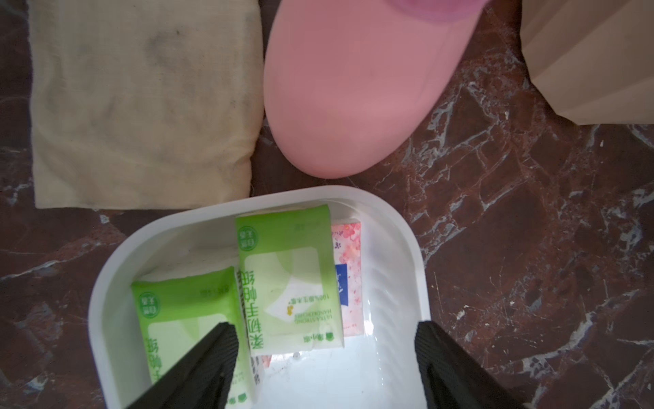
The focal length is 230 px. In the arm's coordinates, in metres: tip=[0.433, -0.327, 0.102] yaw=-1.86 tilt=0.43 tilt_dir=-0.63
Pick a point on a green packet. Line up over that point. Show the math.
Green packet: pixel (287, 277)
Where the gripper would land: (317, 303)
Gap right in the picture ~ -0.015 m
Gap up in the picture ~ 0.013 m
Picture right, in the arm's axes = (cos(yaw), sin(yaw)) = (cos(-1.86), sin(-1.86)) = (-0.285, -0.958)
Picture up, in the arm's axes = (-sin(yaw), cos(yaw)) = (0.958, -0.285)
Move = gap right * picture right + gap up * picture up = -0.015 * (-0.285, -0.958) + 0.013 * (0.958, -0.285) = (0.017, 0.011) m
Target = tip + move = (0.433, -0.327) + (0.017, 0.011) = (0.450, -0.316) m
Distance to move = sqrt(0.017**2 + 0.011**2) = 0.02025 m
Lined up before the move (within 0.02 m)? 0.02025 >= 0.02, so no
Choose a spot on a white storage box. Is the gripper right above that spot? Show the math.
White storage box: pixel (366, 374)
Where the gripper would land: (317, 303)
Gap right in the picture ~ 0.048 m
Gap up in the picture ~ -0.089 m
Picture right, in the arm's axes = (cos(yaw), sin(yaw)) = (cos(-1.86), sin(-1.86)) = (-0.285, -0.958)
Picture up, in the arm's axes = (-sin(yaw), cos(yaw)) = (0.958, -0.285)
Move = gap right * picture right + gap up * picture up = 0.048 * (-0.285, -0.958) + (-0.089) * (0.958, -0.285) = (-0.099, -0.021) m
Target = tip + move = (0.433, -0.327) + (-0.099, -0.021) = (0.334, -0.348) m
Distance to move = sqrt((-0.099)**2 + (-0.021)**2) = 0.101 m
Lined up (within 0.02 m)? 0.101 >= 0.02, so no
